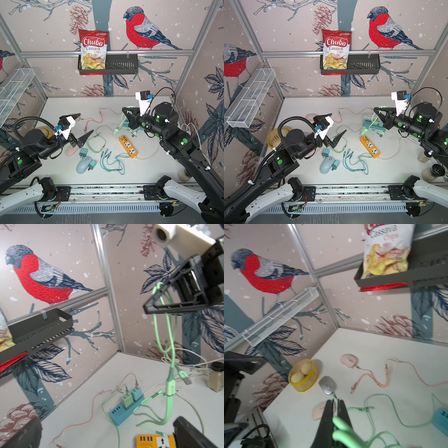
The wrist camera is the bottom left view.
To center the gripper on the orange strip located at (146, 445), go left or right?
Hmm, right.
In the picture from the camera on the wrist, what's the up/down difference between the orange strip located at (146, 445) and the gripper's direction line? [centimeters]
35.7 cm down in the wrist view.
